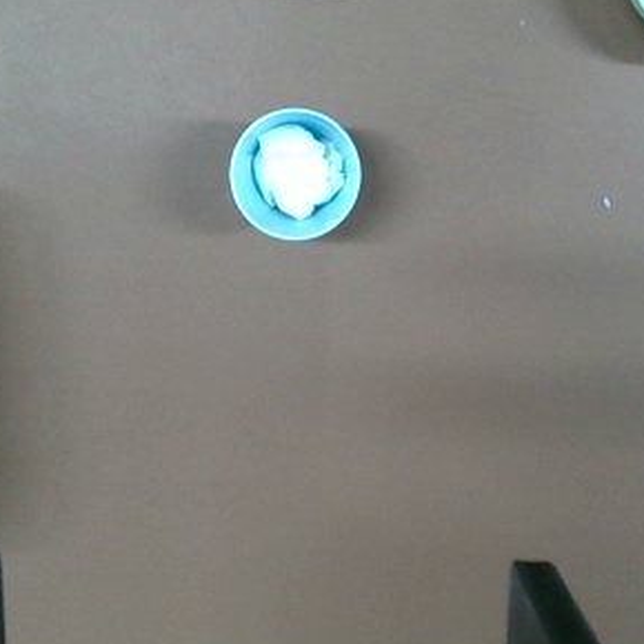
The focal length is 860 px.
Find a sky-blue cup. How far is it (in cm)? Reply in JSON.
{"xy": [263, 216], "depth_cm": 54.5}
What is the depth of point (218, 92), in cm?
58.1
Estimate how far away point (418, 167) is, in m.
0.586
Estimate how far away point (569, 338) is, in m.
0.603
